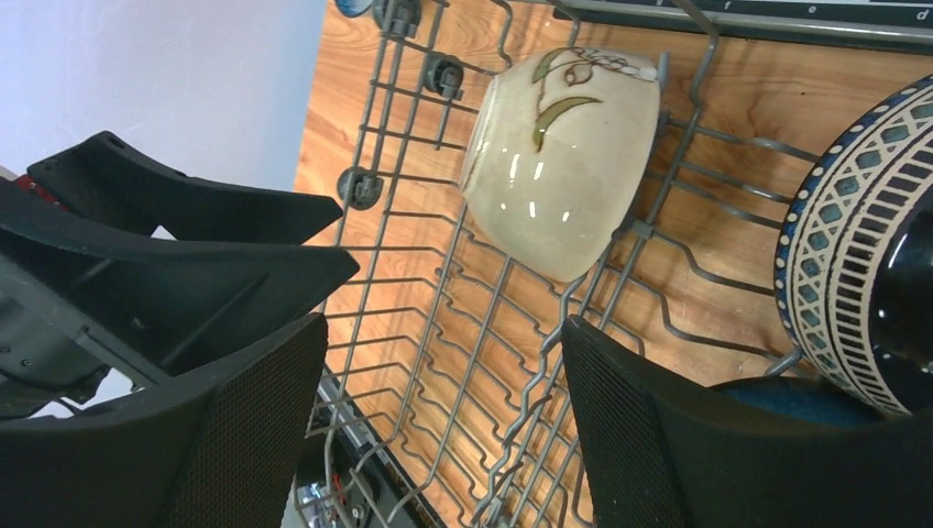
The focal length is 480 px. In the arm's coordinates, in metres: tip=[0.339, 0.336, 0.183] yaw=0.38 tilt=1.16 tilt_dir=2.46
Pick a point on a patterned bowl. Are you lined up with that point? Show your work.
Patterned bowl: pixel (853, 261)
Going straight down, the gripper lands at: (672, 310)
Gap right in the image ≈ 0.093 m
Gap up in the image ≈ 0.018 m
Image right, in the arm's axes = (cos(yaw), sin(yaw)) = (cos(0.38), sin(0.38)) = (0.929, 0.371)
Image up, in the arm's axes = (-sin(yaw), cos(yaw)) = (-0.371, 0.929)
Move = gap right · image right + gap up · image up = 0.093 · (0.929, 0.371) + 0.018 · (-0.371, 0.929) = (0.080, 0.051) m
New position = tip + move = (0.339, 0.336) + (0.080, 0.051) = (0.419, 0.387) m
Length of the move = √(0.080² + 0.051²) = 0.095 m
Lined up (within 0.02 m)? 0.095 ≥ 0.02, so no
